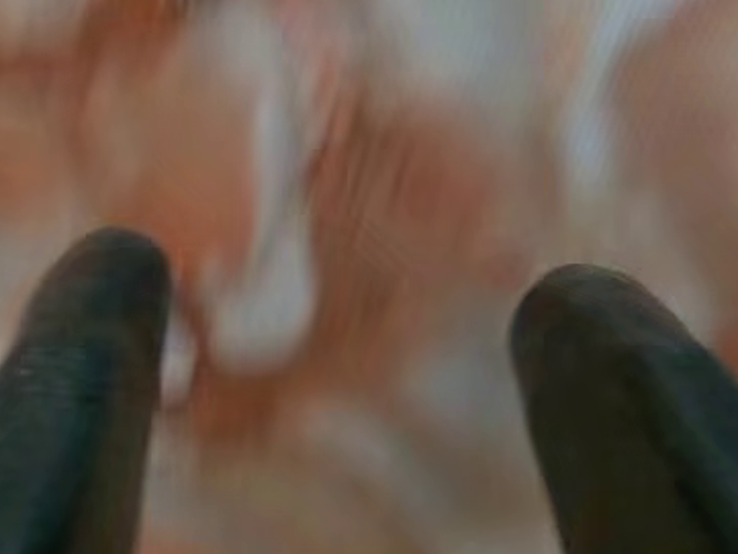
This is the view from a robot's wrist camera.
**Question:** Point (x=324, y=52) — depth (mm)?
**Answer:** 136 mm.

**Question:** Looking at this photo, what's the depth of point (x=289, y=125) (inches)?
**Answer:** 5.6 in.

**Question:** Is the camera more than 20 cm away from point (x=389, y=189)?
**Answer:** No.

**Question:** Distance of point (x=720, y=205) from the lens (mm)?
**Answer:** 144 mm.

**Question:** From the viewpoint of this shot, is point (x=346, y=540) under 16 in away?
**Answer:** Yes.

